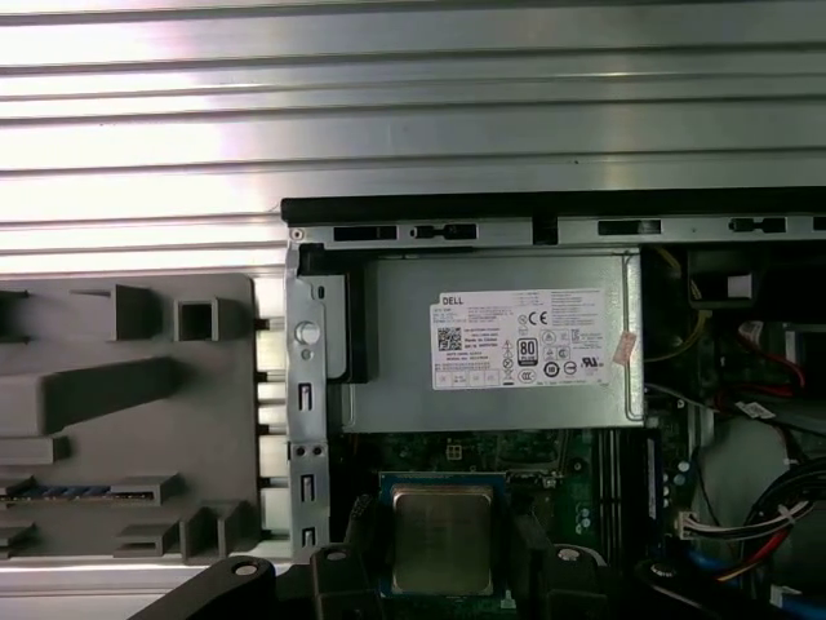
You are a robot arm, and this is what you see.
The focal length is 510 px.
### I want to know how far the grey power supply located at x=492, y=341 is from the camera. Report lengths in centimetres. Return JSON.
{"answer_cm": 22.6}

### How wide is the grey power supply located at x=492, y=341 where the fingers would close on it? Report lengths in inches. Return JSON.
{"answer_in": 4.3}

